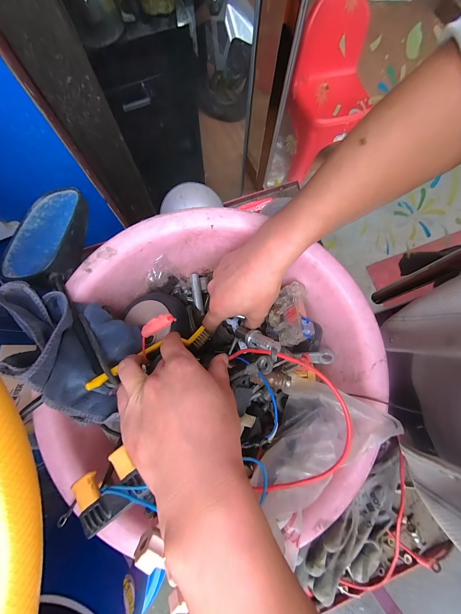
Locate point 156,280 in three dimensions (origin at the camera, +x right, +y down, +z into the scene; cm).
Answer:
(-10.2, -3.6, 33.5)

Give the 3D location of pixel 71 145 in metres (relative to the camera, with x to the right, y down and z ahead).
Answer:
(-0.300, -0.303, 0.464)

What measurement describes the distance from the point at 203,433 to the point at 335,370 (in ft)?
0.75

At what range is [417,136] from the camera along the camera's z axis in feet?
0.66

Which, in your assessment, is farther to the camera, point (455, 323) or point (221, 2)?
point (221, 2)

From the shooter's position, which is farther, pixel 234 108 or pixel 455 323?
pixel 234 108

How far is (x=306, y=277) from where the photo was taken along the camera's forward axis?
0.33 m

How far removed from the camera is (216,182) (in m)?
1.33

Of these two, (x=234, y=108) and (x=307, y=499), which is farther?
(x=234, y=108)

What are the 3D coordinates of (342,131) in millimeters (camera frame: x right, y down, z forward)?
(501, -783, 1134)

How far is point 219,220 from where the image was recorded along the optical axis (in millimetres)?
298

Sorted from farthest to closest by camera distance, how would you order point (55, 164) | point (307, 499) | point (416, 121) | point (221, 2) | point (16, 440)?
point (221, 2), point (55, 164), point (307, 499), point (416, 121), point (16, 440)

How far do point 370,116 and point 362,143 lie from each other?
0.93 inches

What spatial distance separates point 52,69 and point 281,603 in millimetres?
632

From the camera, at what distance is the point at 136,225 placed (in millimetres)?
287

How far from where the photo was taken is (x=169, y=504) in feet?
0.46

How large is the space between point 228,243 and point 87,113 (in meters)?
0.37

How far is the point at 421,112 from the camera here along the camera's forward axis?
0.19 m

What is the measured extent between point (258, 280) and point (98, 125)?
458mm

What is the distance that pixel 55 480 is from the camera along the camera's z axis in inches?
9.35

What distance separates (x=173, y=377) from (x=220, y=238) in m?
0.20

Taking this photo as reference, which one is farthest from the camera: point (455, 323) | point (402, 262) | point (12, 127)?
point (402, 262)

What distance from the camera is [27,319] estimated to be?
217 millimetres
